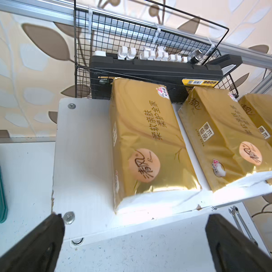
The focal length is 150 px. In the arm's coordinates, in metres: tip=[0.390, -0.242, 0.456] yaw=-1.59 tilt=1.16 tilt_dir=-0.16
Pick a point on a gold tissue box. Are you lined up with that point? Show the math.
Gold tissue box: pixel (145, 140)
Spot straight below the gripper: (87, 255)
Error right in the picture ≈ 0.017 m
Error up in the picture ≈ 0.076 m
Picture right, in the arm's axes = (cos(yaw), sin(yaw)) = (cos(-1.59), sin(-1.59)) = (-0.019, -1.000)
Picture up, in the arm's axes = (-sin(yaw), cos(yaw)) = (1.000, -0.019)
Move = error right × picture right + error up × picture up = 0.017 × (-0.019, -1.000) + 0.076 × (1.000, -0.019) = (0.076, -0.018) m
Goal = tip + move = (0.390, -0.242) + (0.076, -0.018) = (0.466, -0.260) m
Distance to move = √(0.076² + (-0.018)²) = 0.078 m
Lined up (within 0.02 m)? 0.078 ≥ 0.02, so no
